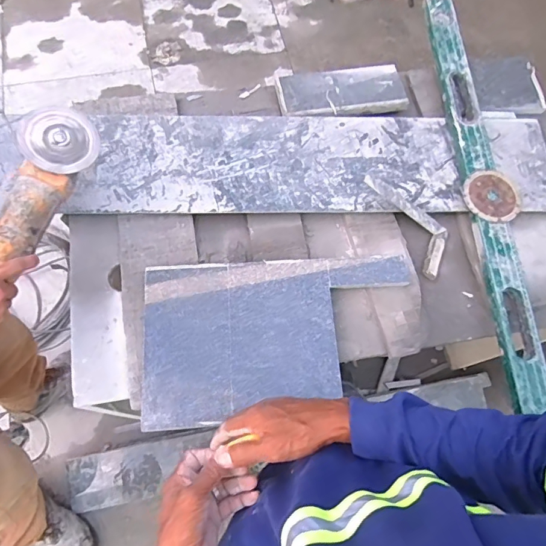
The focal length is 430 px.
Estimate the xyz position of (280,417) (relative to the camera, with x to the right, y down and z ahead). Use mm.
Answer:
(8, 158, 474)

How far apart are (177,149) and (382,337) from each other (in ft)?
1.626

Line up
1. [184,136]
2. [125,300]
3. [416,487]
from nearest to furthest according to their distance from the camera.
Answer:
[416,487], [125,300], [184,136]

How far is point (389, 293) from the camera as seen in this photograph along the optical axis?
0.727m

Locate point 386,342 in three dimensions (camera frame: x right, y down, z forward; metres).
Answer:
(0.187, 0.114, 0.712)

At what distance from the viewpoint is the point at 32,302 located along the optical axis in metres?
1.462

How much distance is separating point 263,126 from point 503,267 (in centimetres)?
49.8

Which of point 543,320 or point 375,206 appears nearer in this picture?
point 375,206

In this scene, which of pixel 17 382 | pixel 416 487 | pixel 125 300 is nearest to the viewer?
pixel 416 487

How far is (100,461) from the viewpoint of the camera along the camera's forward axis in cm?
127.5

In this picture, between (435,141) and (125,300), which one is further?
(435,141)

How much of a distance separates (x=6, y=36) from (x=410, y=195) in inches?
78.31

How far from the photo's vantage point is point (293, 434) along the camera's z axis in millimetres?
461

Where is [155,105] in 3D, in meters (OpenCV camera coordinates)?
(-0.233, -0.331, 0.856)

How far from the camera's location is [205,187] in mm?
775

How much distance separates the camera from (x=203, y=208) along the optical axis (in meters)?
0.759

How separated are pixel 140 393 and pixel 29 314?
3.321 feet

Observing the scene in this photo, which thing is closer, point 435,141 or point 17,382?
point 435,141

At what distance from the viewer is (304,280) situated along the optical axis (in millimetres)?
721

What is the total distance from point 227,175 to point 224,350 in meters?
0.320

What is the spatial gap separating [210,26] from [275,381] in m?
1.832

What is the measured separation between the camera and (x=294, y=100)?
2.785 feet

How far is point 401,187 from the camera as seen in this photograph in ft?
2.608
